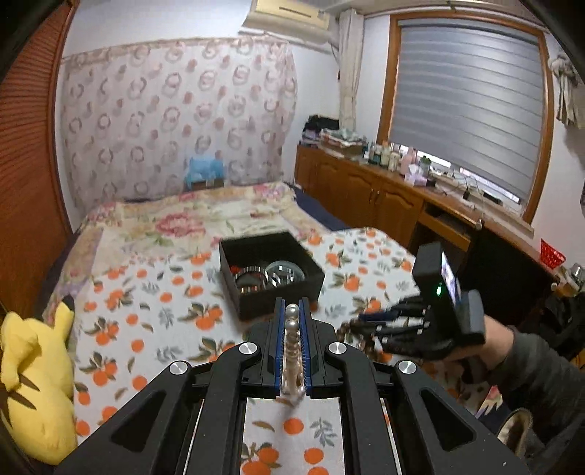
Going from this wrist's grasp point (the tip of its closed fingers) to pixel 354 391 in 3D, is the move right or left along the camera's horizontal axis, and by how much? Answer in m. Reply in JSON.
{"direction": "right", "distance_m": 0.018}

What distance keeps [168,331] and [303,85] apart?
244.1 centimetres

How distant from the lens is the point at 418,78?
50.47 inches

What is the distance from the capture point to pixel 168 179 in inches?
70.59

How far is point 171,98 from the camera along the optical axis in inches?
55.39

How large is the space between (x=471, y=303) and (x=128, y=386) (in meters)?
0.427

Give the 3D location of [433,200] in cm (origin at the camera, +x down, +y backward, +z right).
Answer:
(-29.0, -114.3, 85.5)

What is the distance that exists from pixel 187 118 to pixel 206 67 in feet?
1.715

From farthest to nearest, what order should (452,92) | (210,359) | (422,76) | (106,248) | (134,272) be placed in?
(422,76)
(452,92)
(106,248)
(134,272)
(210,359)

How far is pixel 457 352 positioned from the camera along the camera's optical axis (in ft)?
0.581

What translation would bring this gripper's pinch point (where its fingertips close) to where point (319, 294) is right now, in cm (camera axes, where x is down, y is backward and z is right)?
(3.6, -21.0, 4.2)

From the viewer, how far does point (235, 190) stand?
1437 mm

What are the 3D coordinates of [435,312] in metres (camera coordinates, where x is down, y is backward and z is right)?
(0.065, -0.186, 0.144)

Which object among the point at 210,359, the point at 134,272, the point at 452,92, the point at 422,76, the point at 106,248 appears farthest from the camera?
the point at 422,76

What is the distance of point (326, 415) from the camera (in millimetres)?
198

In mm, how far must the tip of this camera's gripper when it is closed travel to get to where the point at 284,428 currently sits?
164

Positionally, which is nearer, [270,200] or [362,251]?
[362,251]

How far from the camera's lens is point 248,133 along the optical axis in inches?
76.35

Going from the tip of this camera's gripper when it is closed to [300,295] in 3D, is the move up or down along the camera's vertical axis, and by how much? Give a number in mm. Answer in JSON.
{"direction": "down", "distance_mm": 32}

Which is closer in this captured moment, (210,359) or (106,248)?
(210,359)

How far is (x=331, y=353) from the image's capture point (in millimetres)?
74

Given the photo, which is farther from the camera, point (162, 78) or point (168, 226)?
point (162, 78)

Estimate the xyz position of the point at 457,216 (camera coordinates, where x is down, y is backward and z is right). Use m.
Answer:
(-0.187, -1.028, 0.947)

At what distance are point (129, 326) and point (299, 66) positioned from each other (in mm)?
2495

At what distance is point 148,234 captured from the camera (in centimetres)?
94.2

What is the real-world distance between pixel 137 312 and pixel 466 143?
78.42 inches

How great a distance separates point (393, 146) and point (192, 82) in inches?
75.81
